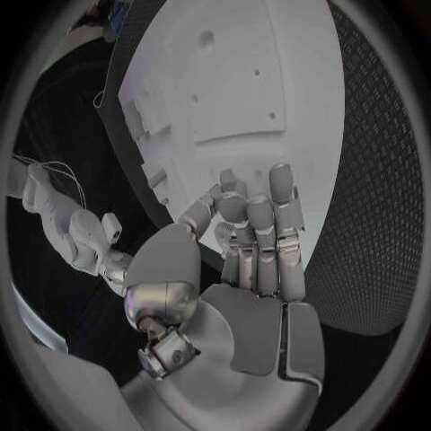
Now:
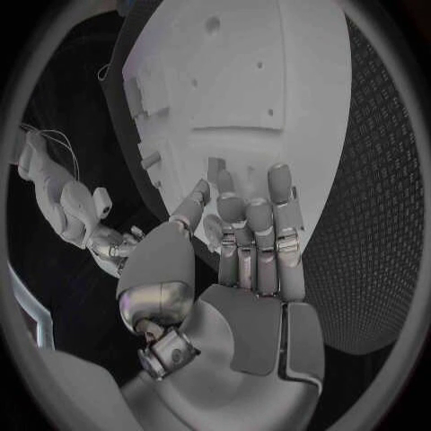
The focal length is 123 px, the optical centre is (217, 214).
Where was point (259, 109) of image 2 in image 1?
[260, 114]
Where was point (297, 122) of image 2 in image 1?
[297, 121]
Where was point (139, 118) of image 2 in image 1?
[141, 140]
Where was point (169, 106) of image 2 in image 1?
[170, 124]
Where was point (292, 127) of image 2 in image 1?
[292, 126]
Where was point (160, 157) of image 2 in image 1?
[166, 175]
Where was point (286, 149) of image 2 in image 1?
[289, 148]
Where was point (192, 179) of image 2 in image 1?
[200, 191]
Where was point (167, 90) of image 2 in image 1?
[167, 108]
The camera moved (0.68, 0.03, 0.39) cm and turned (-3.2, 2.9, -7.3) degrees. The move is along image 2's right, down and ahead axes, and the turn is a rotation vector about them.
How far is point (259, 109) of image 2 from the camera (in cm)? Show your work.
Match in image 1: (260, 114)
Lens distortion: too large to triangulate
Depth: about 8.2 cm
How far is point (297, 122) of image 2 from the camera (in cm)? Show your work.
Match in image 1: (297, 121)
Lens distortion: too large to triangulate
Depth: about 7.5 cm
